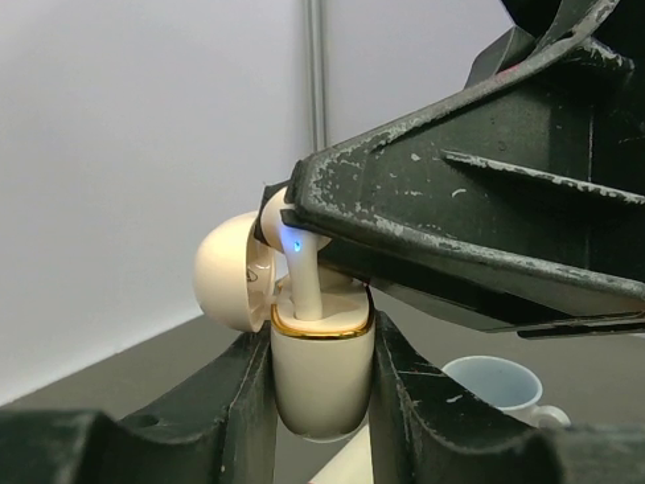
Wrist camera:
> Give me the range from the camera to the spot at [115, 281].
0.742 metres, roughly.
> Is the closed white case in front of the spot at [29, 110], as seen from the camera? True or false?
I don't see the closed white case anywhere in the frame.
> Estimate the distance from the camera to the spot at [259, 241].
0.123 metres.
